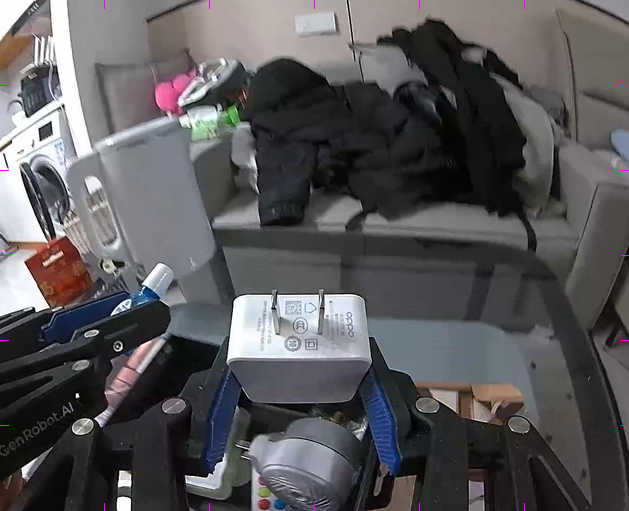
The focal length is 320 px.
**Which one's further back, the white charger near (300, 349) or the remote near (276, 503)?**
I think the remote.

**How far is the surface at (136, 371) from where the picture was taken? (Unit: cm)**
28.5 centimetres or so.

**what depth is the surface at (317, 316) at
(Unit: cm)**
Estimated at 10.2 centimetres.

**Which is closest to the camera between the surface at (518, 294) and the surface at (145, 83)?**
The surface at (518, 294) is closer.

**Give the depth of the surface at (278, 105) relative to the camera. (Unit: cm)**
It's about 95.1 centimetres away.

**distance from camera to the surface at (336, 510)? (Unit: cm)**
The camera is 14.1 centimetres from the surface at (336, 510).

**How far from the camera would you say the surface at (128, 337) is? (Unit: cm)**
Approximately 12.2 centimetres.

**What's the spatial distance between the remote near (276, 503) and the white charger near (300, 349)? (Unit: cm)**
I get 15.9 centimetres.

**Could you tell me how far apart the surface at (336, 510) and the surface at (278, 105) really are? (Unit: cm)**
I get 103.9 centimetres.

